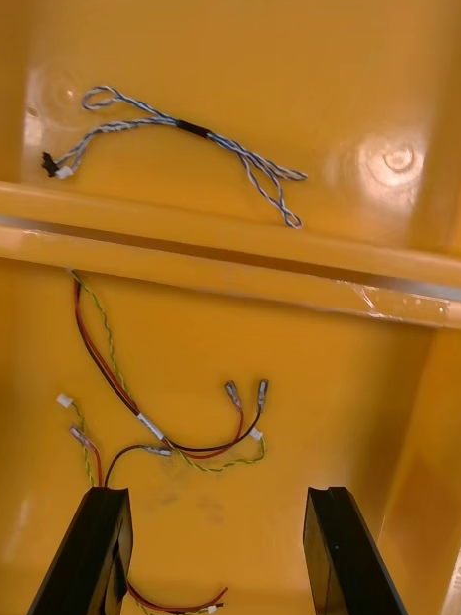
A string stretched from the surface at [388, 51] to the surface at [400, 363] would measure 20.1 cm.
The distance between the lens and the surface at [388, 51] is 24.0 cm.
Along the camera's viewing axis, the surface at [54, 169] is 22.8 cm out.
